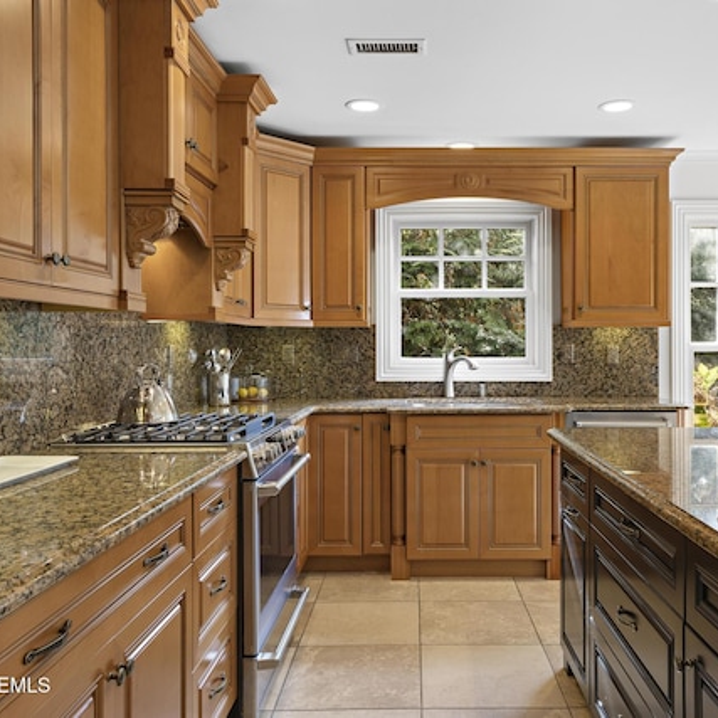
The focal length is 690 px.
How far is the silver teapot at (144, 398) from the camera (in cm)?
253.5
